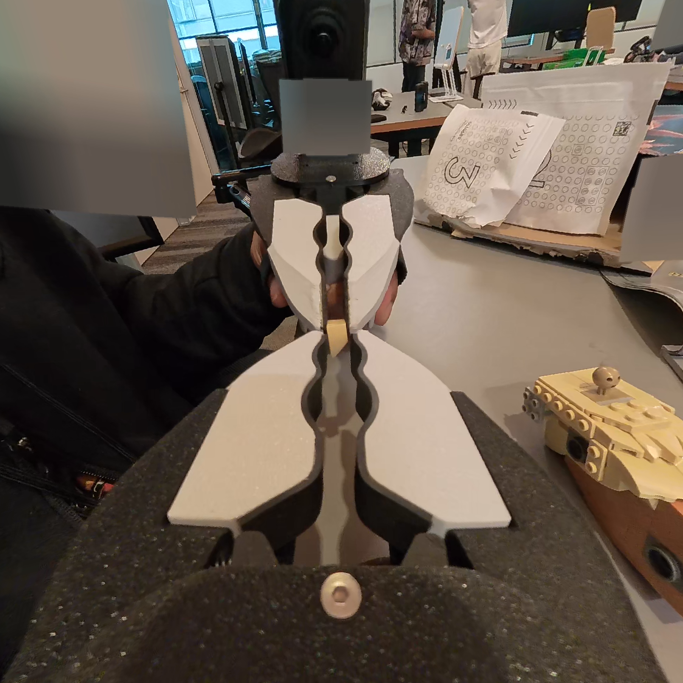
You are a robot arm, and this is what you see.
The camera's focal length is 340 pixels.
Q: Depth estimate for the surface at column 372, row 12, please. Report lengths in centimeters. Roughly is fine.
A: 507
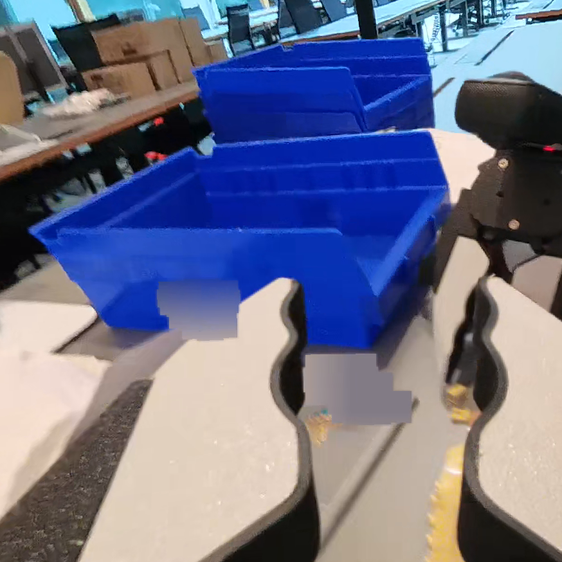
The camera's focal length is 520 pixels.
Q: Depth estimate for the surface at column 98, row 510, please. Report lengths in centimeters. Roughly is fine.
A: 7
